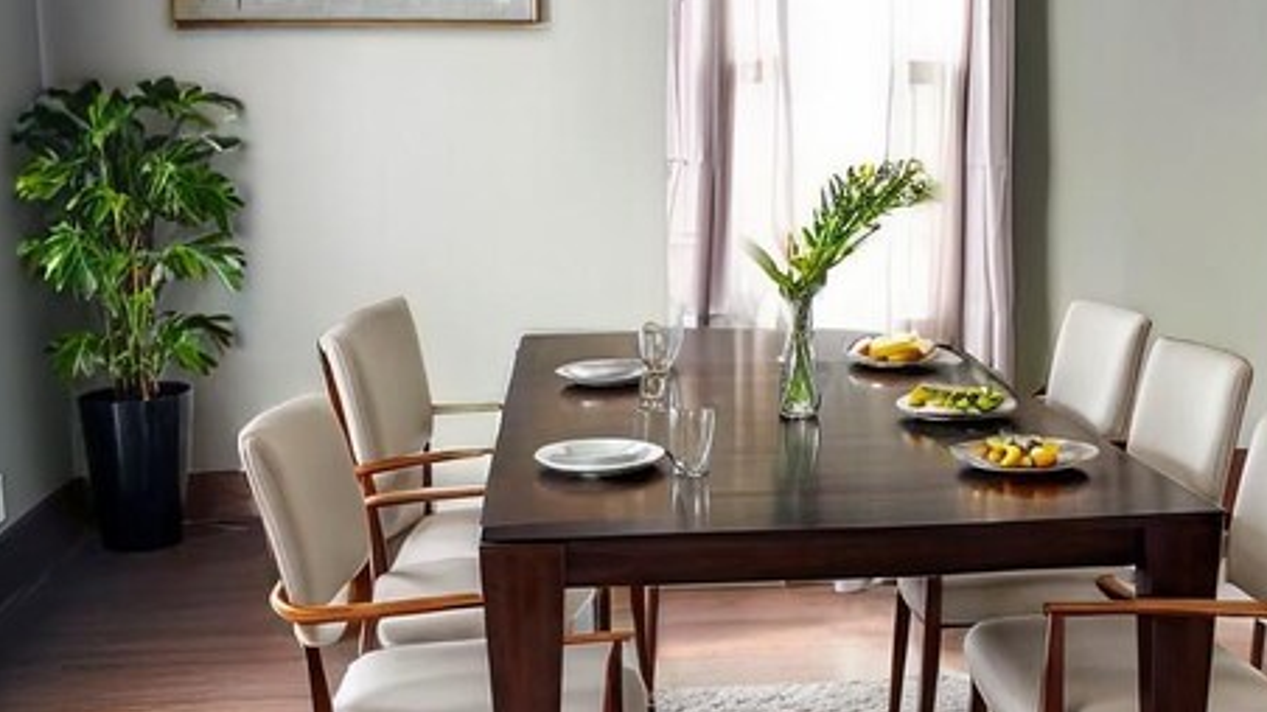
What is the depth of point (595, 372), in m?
3.369
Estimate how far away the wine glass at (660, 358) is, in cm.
316.0
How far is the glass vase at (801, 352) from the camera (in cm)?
303.9
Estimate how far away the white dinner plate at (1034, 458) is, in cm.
267.2
